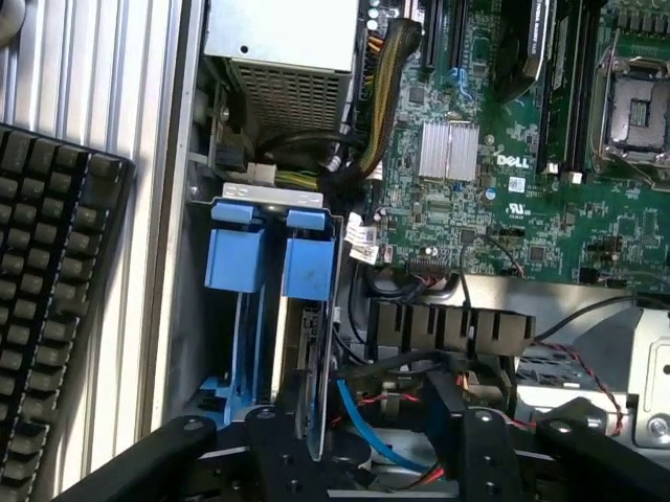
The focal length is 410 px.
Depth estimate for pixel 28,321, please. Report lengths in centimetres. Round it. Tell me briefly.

About 30 cm from the camera.

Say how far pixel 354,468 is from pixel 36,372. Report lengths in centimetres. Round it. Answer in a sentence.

I get 25 cm.

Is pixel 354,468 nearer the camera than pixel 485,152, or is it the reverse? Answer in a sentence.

Pixel 354,468 is closest.

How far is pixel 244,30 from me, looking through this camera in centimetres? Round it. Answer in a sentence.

It's roughly 17 cm from the lens.

